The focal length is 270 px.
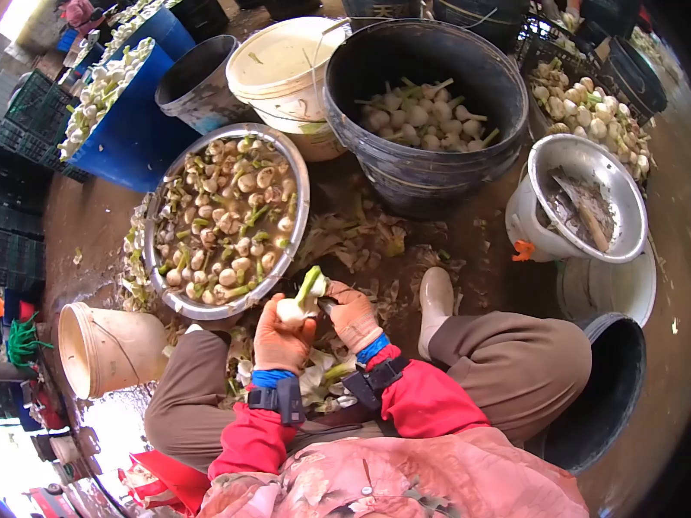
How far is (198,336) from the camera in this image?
528 millimetres

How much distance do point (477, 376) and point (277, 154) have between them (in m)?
0.666

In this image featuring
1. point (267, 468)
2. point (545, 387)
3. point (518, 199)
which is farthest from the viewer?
point (518, 199)

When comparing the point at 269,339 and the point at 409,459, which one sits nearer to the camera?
the point at 409,459

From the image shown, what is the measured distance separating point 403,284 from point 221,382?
20.32 inches

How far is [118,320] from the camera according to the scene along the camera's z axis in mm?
591

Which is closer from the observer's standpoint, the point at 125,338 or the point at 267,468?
the point at 267,468

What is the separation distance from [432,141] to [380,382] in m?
0.501

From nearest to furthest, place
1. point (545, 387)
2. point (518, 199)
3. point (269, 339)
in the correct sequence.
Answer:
1. point (545, 387)
2. point (269, 339)
3. point (518, 199)

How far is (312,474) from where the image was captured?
0.659 ft

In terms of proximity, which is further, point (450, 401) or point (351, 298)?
point (351, 298)

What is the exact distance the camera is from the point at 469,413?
264mm

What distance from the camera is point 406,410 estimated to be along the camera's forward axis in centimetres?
31.4

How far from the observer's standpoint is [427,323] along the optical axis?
0.585 metres

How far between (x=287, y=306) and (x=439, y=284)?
388 mm

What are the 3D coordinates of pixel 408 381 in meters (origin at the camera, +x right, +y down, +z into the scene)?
(0.091, 0.172, 0.338)

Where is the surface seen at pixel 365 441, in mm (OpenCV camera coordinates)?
(31, 232, 278)

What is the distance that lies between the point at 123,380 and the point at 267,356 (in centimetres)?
63.2

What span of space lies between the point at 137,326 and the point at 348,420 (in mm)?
733

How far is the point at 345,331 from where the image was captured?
1.244 feet

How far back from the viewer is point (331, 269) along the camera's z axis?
2.381ft

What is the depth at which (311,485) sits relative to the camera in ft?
0.601

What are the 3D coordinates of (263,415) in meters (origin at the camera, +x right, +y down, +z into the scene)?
(-0.113, 0.228, 0.321)
